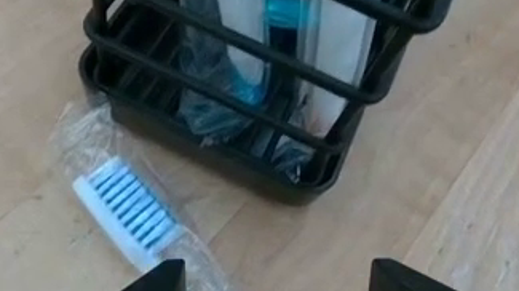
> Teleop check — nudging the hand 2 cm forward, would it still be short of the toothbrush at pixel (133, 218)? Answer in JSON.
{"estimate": true}
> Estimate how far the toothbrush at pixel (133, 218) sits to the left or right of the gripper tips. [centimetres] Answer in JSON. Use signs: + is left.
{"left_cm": 3.6}
